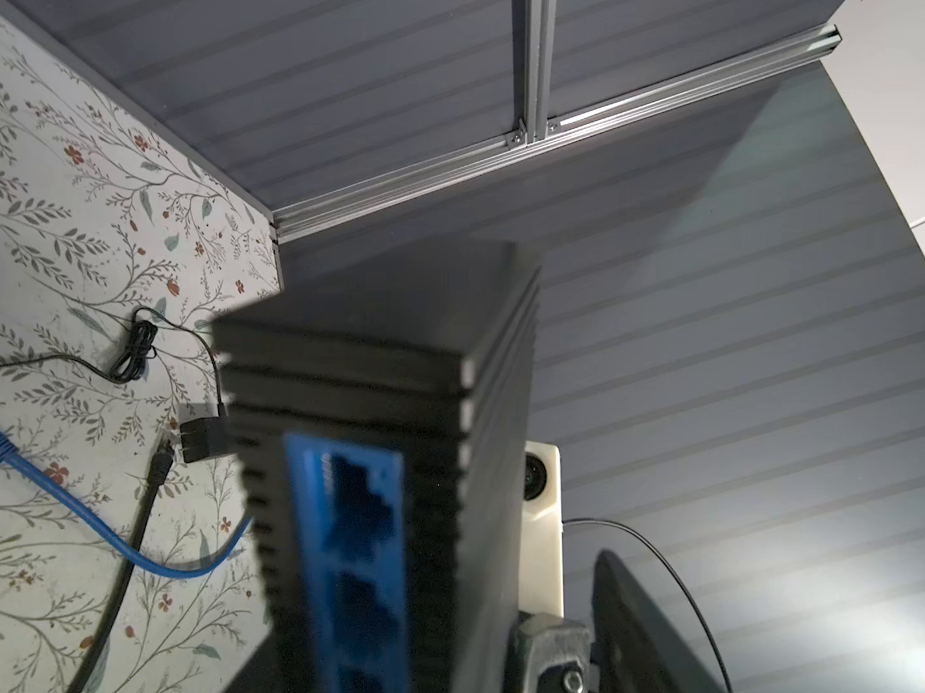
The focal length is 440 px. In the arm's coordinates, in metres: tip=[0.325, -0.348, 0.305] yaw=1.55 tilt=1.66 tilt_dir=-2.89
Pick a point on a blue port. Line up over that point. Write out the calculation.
Blue port: pixel (350, 588)
Where the gripper would land: left of the picture
Gap right in the picture ≈ -0.034 m (measured in the arm's xy plane; from this camera angle, the point appears right of the landing spot)
Gap up in the picture ≈ -0.041 m
Picture right, in the arm's axes = (cos(yaw), sin(yaw)) = (cos(1.55), sin(1.55)) = (0.021, 1.000)
Picture up, in the arm's axes = (-sin(yaw), cos(yaw)) = (-1.000, 0.021)
Move = gap right × picture right + gap up × picture up = -0.034 × (0.021, 1.000) + (-0.041) × (-1.000, 0.021) = (0.040, -0.035) m
Target = tip + move = (0.325, -0.348) + (0.040, -0.035) = (0.365, -0.383) m
Distance to move = √(0.040² + (-0.035)²) = 0.053 m
Lined up before moving (within 0.02 m)? 0.053 ≥ 0.02, so no
